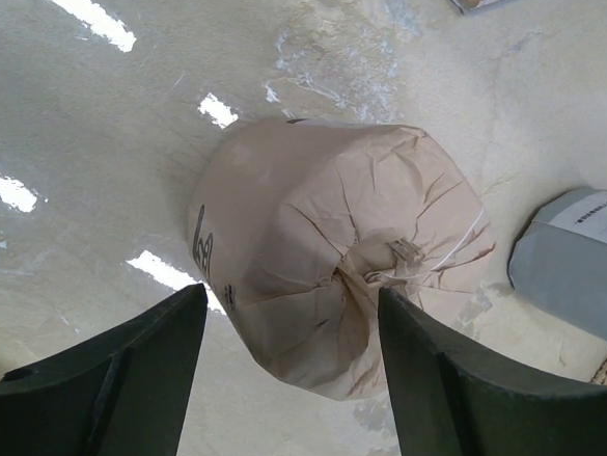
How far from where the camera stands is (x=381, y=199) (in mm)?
134

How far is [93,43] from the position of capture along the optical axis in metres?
0.190

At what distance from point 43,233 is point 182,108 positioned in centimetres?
9.3

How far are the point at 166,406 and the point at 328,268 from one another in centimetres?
6.1

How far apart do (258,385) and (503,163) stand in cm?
23.9

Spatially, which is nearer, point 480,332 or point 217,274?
point 217,274

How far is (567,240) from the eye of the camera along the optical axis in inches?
11.18

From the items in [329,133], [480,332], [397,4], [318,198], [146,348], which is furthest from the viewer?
[480,332]

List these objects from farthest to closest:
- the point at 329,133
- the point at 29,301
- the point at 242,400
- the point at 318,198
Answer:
the point at 242,400
the point at 29,301
the point at 329,133
the point at 318,198

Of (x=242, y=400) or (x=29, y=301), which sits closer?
(x=29, y=301)

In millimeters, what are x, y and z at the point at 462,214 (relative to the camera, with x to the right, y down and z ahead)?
(59, -5, 148)

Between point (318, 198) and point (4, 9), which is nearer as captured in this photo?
point (318, 198)

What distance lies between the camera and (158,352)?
102 millimetres

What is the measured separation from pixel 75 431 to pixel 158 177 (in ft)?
0.543

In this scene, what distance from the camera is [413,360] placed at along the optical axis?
99mm

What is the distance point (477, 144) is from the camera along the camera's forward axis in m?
0.285

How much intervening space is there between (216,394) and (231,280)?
0.510ft

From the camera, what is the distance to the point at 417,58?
25.1 centimetres

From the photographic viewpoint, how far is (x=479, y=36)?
0.864ft

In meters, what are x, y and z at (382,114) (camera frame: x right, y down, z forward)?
(0.049, -0.071, 0.252)

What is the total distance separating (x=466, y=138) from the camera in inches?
11.03

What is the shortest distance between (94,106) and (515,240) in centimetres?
30.8

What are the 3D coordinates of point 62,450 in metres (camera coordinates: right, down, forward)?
(-0.038, 0.035, 0.064)
